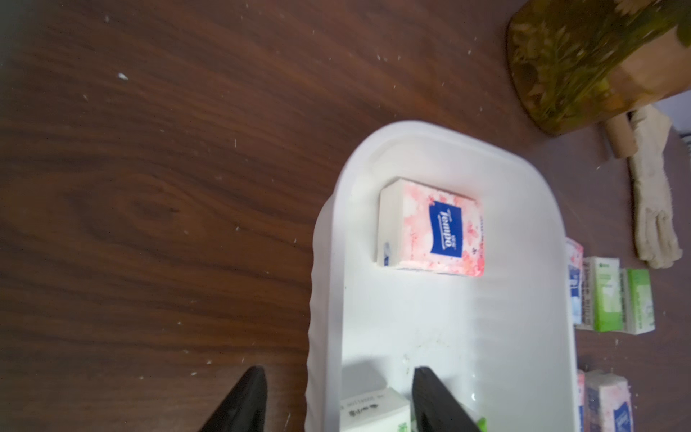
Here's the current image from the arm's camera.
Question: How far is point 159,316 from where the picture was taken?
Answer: 4.7 in or so.

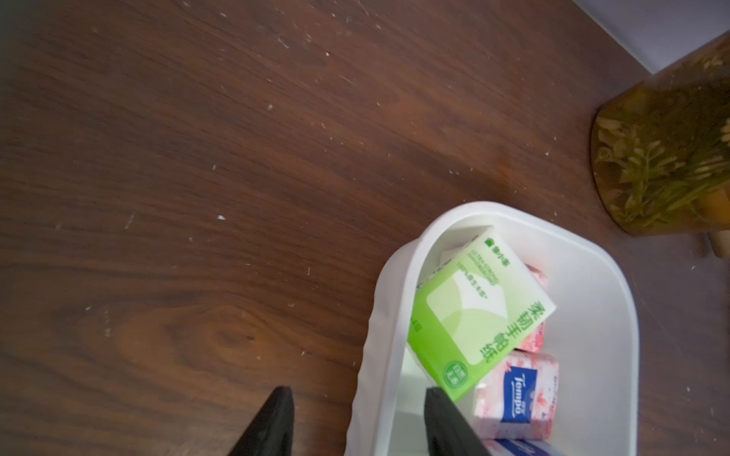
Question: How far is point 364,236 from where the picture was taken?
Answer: 6.8 in or so.

